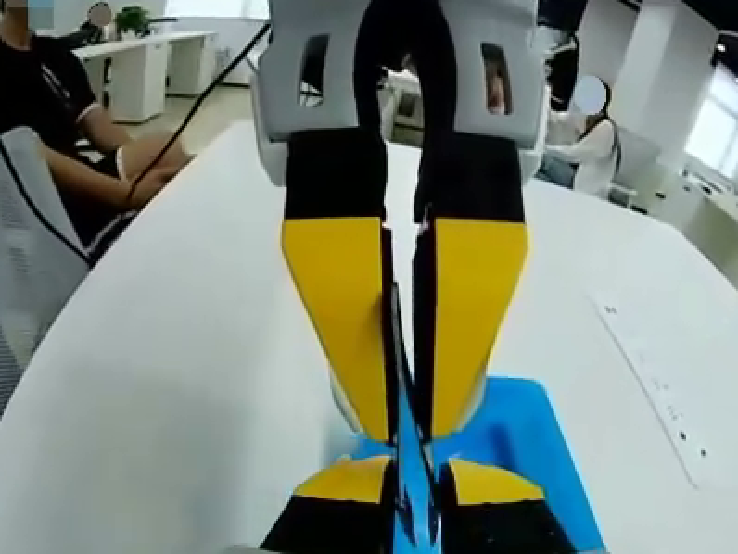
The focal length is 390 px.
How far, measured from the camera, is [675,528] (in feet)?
0.63

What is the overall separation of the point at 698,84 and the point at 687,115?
0.41 meters

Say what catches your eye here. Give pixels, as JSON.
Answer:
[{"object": "mask", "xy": [21, 8]}]

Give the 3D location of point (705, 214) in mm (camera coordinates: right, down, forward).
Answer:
(2422, -488, 2053)

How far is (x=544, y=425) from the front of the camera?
0.22m

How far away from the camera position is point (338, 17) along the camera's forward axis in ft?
0.30

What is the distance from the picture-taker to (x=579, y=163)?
1.90 meters

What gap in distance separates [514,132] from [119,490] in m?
0.26

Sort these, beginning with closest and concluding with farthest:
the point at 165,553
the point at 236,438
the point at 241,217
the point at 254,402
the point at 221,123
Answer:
the point at 165,553, the point at 236,438, the point at 254,402, the point at 241,217, the point at 221,123

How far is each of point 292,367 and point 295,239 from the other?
0.22 m

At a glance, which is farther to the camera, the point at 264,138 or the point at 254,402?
the point at 254,402

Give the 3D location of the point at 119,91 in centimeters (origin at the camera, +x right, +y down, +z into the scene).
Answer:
(-217.1, -154.5, 256.1)

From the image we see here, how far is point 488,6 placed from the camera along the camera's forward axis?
3.65 inches

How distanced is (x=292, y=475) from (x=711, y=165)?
5.91 metres

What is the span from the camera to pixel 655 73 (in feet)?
9.05

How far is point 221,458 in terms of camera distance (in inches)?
8.43

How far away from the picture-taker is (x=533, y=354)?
34.4cm

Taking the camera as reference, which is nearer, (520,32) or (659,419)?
(520,32)
